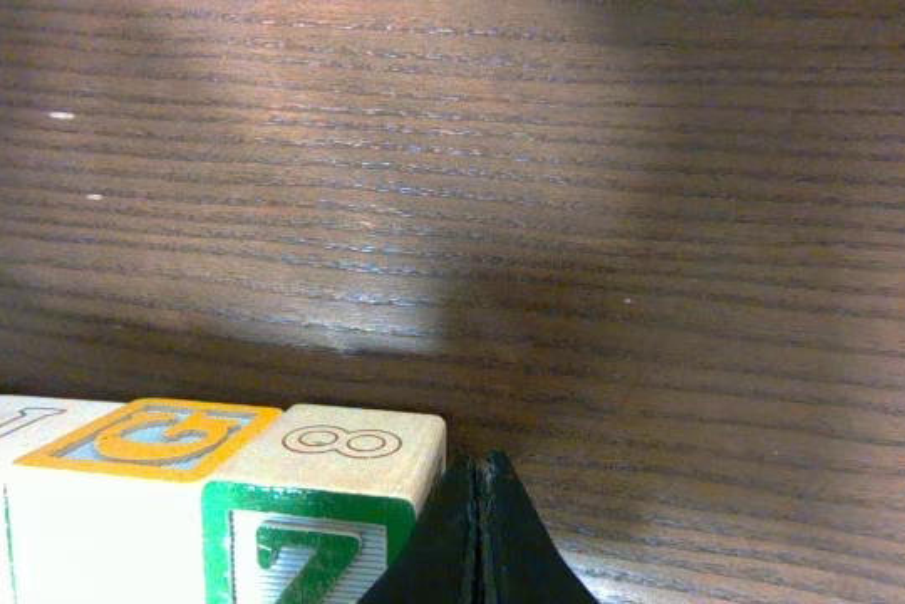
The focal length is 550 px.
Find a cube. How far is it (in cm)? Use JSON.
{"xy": [314, 497], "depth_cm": 7.4}
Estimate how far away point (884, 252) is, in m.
0.093
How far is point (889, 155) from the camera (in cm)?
9.3
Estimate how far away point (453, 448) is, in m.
0.103
